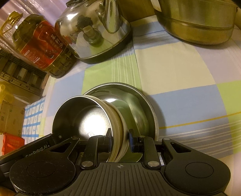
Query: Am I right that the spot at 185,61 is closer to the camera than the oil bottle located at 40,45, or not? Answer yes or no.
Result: yes
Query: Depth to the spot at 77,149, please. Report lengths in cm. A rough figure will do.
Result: Approximately 8cm.
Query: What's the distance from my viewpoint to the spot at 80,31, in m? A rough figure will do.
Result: Somewhere near 0.25m.
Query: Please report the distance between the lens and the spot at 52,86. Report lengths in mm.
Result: The depth is 418mm.
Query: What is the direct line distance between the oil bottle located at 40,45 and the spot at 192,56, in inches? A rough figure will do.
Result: approx 18in
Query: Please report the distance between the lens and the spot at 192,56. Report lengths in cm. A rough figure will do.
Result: Its depth is about 22cm.
